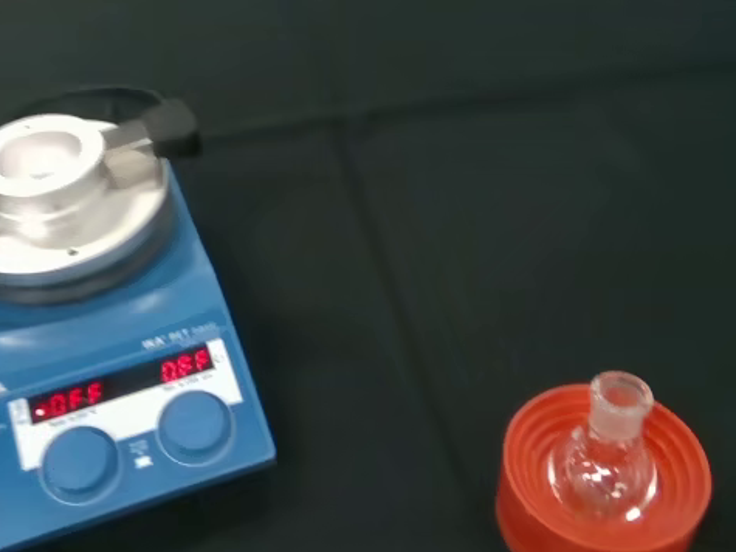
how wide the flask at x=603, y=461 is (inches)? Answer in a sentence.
I'd estimate 1.6 inches.

